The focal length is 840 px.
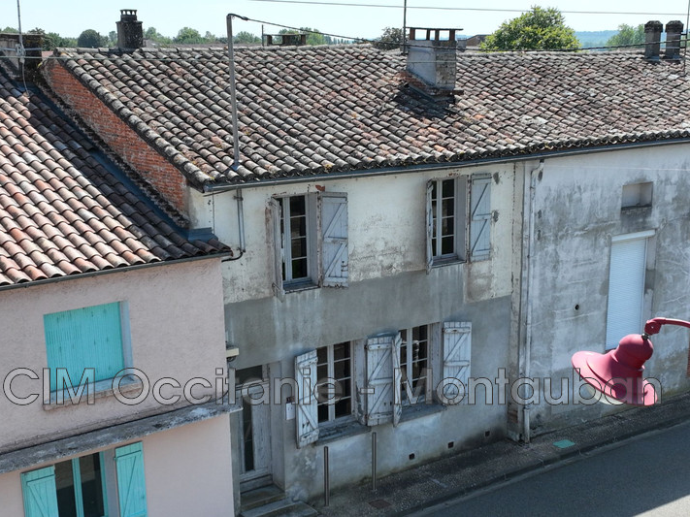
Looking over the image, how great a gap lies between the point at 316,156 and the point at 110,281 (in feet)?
11.4

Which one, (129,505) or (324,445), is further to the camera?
(324,445)

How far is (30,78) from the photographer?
1392cm

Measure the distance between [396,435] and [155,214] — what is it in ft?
18.1

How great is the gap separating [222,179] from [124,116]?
216 cm

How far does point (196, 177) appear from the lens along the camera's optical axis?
424 inches

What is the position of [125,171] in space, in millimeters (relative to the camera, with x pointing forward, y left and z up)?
(12361, 3222, 1283)

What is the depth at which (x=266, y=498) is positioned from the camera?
1279 centimetres

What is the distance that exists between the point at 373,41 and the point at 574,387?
7378 millimetres

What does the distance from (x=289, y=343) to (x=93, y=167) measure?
3.84 m

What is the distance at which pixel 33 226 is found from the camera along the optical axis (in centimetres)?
1031

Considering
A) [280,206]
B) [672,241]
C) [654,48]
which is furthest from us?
[654,48]

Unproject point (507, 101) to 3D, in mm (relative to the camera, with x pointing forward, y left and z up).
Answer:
(15662, -2996, 2907)

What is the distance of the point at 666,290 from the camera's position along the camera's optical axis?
654 inches

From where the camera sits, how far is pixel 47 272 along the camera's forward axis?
31.1 feet

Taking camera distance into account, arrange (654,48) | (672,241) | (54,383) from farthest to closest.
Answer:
(654,48) > (672,241) > (54,383)

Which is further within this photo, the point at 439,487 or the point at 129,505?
the point at 439,487

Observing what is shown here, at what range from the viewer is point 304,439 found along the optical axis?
12813 millimetres

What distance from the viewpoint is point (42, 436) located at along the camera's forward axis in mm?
9988

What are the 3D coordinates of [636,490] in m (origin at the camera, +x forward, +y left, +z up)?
(13.76, -4.72, -3.76)

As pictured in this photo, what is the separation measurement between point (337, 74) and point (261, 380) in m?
5.83

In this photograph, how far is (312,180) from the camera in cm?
1179

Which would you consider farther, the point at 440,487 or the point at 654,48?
the point at 654,48
